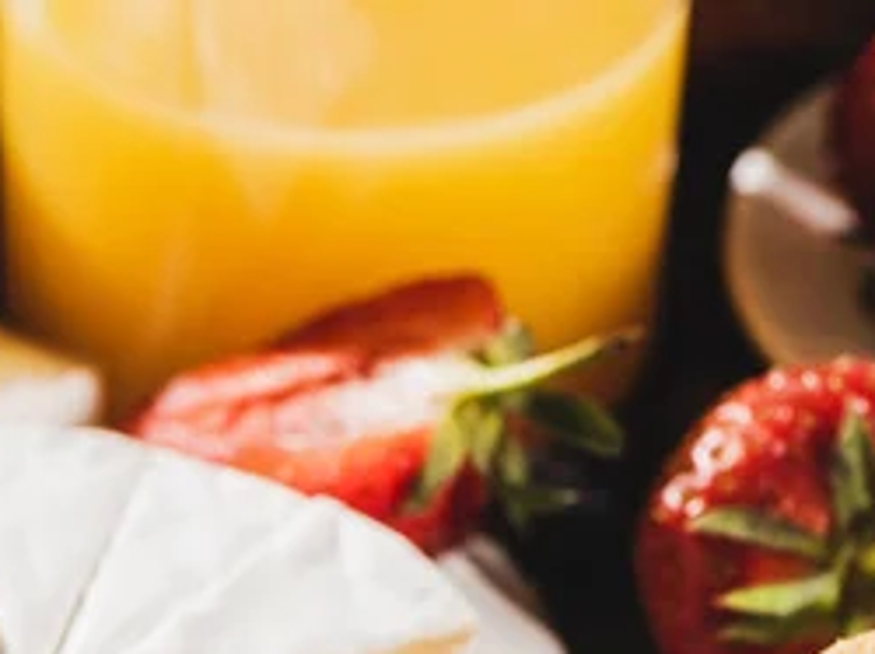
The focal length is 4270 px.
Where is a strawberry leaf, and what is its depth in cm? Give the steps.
Position in the image: (544, 365)
Endpoints: (460, 396), (638, 333)
Size in pixels = sqrt((638 - 460)**2 + (396 - 333)**2) = 189 px
Physical size ~ 2.0 cm
Depth = focal length * physical size / size in pixels = 4270 * 2.0 / 189 = 45.2 cm
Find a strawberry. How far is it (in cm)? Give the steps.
Position in the image: (393, 410)
Endpoints: (131, 421), (603, 410)
Size in pixels = sqrt((603 - 131)**2 + (421 - 410)**2) = 472 px
Physical size ~ 5.1 cm
Depth = focal length * physical size / size in pixels = 4270 * 5.1 / 472 = 46.1 cm
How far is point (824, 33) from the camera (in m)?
0.541
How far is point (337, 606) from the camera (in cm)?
42.9
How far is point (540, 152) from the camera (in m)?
0.471
